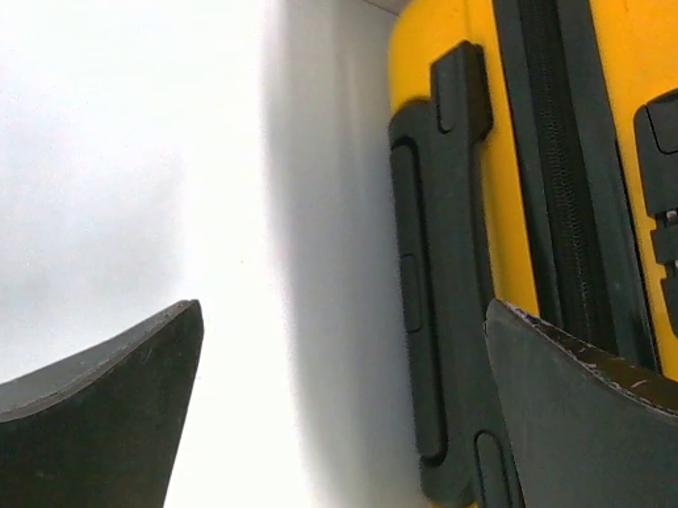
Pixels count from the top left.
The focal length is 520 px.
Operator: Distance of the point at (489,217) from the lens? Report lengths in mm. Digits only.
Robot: 227
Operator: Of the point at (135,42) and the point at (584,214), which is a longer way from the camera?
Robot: point at (135,42)
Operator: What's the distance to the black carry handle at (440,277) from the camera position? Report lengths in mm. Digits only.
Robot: 234
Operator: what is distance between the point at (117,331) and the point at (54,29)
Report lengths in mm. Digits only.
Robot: 137
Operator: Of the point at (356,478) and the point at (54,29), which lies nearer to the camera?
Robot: point at (54,29)
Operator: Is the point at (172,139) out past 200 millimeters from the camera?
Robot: Yes.
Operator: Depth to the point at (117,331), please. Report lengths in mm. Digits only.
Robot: 216
